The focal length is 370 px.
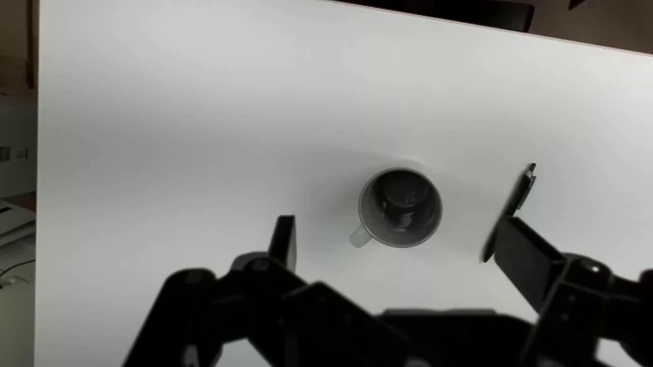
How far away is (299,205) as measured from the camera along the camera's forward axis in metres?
0.543

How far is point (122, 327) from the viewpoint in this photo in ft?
2.176

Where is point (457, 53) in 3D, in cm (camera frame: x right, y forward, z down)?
(15.6, 45.4, -16.1)

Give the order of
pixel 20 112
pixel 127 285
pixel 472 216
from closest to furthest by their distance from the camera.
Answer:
1. pixel 472 216
2. pixel 127 285
3. pixel 20 112

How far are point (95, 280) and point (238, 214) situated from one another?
0.311 m

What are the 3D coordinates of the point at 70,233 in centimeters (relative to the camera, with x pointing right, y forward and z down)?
(-44.7, 65.0, 8.4)

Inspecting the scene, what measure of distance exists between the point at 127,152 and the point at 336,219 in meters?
0.350

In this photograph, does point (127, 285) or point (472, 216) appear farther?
point (127, 285)

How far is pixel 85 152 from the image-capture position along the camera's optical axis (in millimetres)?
611

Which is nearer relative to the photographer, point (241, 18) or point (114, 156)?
point (241, 18)

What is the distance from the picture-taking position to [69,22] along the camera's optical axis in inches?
22.64

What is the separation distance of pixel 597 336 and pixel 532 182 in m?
0.427

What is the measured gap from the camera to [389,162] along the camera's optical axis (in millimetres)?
500

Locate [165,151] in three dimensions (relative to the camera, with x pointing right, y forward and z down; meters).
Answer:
(-0.252, 0.576, -0.053)

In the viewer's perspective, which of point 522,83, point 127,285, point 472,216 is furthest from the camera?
point 127,285

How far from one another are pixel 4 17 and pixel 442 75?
67.30 inches

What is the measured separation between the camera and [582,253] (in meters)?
0.465

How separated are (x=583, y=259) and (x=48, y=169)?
2.498 feet

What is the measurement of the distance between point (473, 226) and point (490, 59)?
0.209 m

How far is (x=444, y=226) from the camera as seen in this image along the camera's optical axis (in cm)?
49.9

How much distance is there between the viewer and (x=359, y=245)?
1.417 ft

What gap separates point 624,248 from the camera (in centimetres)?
45.3

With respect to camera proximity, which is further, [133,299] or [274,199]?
[133,299]
